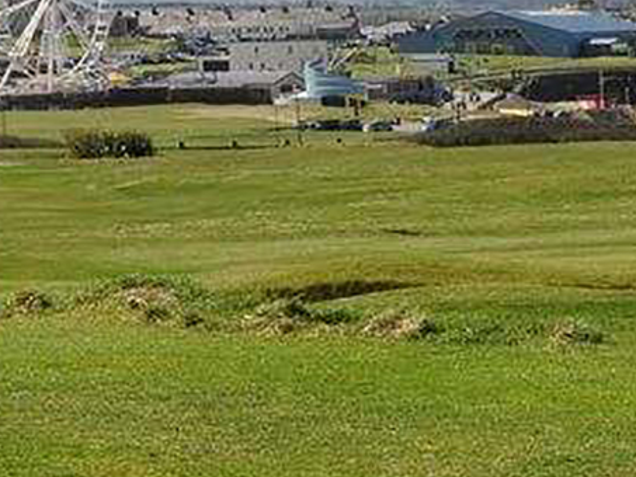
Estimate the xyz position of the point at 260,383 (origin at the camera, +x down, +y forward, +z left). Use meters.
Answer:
(1.59, 29.18, 0.62)

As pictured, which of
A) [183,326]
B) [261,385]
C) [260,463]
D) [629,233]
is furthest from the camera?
[629,233]

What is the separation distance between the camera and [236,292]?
134 feet

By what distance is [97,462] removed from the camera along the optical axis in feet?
79.0

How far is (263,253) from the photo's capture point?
5500 centimetres

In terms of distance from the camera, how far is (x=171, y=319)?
37.3 m

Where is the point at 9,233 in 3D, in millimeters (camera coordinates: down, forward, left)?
(-121, 66322, 7513)

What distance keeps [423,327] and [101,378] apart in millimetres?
5870

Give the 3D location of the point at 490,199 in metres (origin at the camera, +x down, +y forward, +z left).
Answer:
(-1.11, 75.51, -4.92)

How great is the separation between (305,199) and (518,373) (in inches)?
1919

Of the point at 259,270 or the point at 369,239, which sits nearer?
the point at 259,270

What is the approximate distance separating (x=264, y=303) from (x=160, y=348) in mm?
6055

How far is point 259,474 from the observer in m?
23.1

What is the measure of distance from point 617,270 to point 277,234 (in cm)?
2313

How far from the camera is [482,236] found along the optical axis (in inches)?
2350

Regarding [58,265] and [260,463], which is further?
[58,265]

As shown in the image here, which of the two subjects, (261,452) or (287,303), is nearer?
(261,452)

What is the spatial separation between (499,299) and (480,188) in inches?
1615

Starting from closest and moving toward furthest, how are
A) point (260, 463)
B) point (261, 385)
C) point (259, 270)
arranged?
point (260, 463), point (261, 385), point (259, 270)

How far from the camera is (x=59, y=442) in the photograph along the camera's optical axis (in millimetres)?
25259

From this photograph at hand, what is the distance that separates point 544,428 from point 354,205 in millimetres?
50200

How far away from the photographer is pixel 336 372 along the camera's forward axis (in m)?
30.1

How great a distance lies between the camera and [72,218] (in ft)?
239
